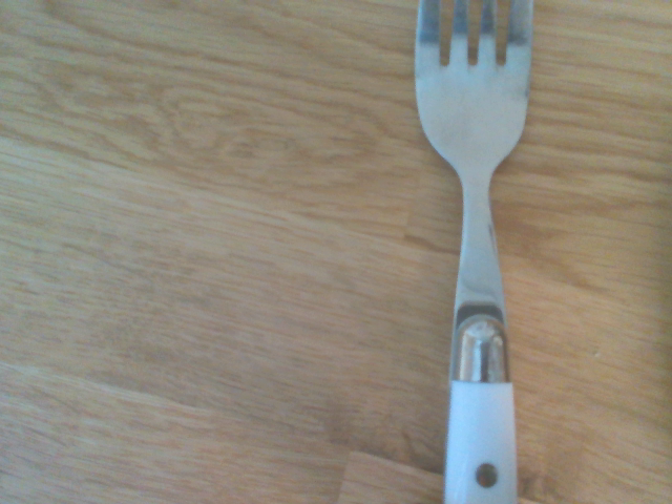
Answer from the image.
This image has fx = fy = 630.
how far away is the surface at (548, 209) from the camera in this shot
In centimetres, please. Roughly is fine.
16 cm.
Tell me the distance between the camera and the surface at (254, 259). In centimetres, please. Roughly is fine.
Depth: 17 cm.
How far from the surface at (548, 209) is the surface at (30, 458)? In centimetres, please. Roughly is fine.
Roughly 15 cm in a straight line.
